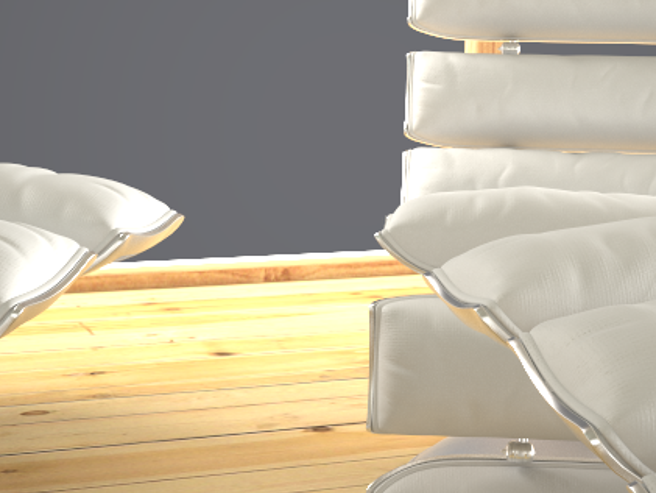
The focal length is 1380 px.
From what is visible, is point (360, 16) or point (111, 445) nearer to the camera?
point (111, 445)

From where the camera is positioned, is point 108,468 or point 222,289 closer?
point 108,468

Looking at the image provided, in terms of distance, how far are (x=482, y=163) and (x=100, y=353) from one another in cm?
84

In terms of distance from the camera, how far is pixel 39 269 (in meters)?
0.97

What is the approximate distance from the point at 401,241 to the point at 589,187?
49 cm

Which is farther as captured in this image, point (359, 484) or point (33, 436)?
point (33, 436)

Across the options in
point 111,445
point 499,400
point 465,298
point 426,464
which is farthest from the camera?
point 111,445

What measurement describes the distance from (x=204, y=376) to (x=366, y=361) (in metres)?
0.28

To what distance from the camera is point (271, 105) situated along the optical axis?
2925 mm

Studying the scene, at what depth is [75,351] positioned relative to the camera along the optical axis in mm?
2353

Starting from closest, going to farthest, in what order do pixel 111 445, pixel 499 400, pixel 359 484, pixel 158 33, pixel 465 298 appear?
1. pixel 465 298
2. pixel 499 400
3. pixel 359 484
4. pixel 111 445
5. pixel 158 33

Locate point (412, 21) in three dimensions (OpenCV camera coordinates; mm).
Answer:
(117, -313, 1904)

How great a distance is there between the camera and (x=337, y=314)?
2.66 meters

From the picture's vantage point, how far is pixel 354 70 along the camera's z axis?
2973 mm

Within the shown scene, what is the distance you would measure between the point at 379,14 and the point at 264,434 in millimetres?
1309

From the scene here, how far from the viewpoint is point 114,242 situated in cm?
107

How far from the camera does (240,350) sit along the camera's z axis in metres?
2.38

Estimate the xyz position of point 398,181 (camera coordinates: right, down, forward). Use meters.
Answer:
(0.15, -0.14, 3.05)

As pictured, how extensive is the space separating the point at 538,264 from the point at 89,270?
0.39 meters

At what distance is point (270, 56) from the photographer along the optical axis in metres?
2.91

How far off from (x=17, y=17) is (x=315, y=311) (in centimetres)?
83

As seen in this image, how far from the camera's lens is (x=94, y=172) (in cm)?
283

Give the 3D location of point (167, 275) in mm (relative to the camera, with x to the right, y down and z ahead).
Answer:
(-331, 57, 2891)
